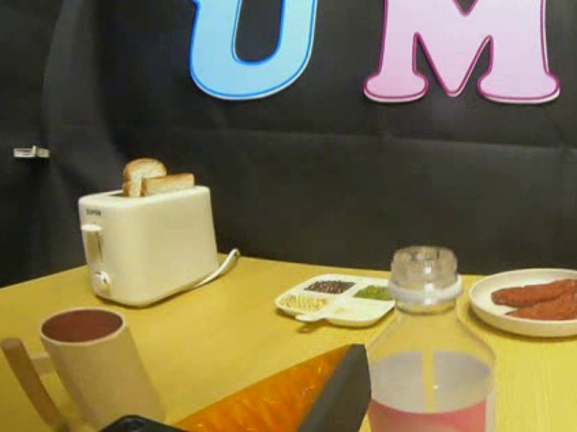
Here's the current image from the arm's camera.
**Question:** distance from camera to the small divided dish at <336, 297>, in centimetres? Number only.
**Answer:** 58.6

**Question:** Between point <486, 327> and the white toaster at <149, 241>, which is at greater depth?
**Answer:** white toaster at <149, 241>

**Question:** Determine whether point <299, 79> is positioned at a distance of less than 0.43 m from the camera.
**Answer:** no

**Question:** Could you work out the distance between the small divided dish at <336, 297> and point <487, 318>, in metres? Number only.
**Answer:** 0.199

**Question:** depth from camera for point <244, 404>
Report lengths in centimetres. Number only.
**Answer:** 11.8

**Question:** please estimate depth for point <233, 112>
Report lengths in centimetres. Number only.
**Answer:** 86.7

